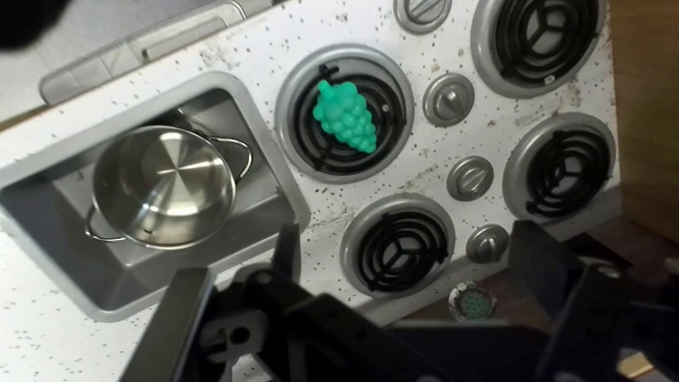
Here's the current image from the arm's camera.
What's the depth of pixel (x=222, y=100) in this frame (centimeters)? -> about 37.9 cm
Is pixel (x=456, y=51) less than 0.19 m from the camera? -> no
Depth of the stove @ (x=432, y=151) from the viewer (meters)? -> about 0.394 m
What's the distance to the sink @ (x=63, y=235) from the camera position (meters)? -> about 0.390 m
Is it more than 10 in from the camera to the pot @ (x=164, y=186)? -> yes
